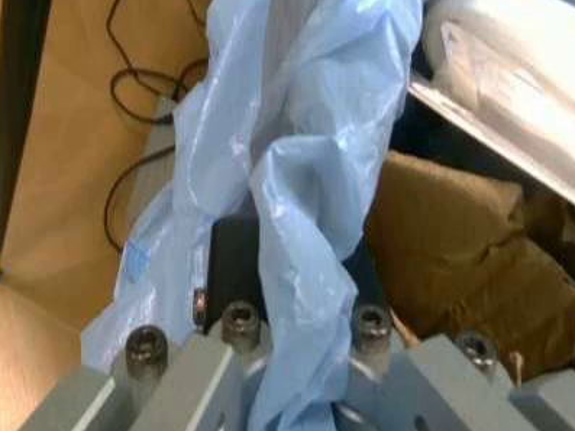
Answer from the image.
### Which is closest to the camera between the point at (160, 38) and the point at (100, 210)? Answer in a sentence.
That's the point at (100, 210).

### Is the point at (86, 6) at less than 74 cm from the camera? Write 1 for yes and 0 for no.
0

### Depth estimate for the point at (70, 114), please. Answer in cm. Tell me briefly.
Around 100.7 cm.

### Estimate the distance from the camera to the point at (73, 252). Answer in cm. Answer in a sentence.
The camera is 91.3 cm from the point at (73, 252).

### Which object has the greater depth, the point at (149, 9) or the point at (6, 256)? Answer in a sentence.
The point at (149, 9), it's more distant.

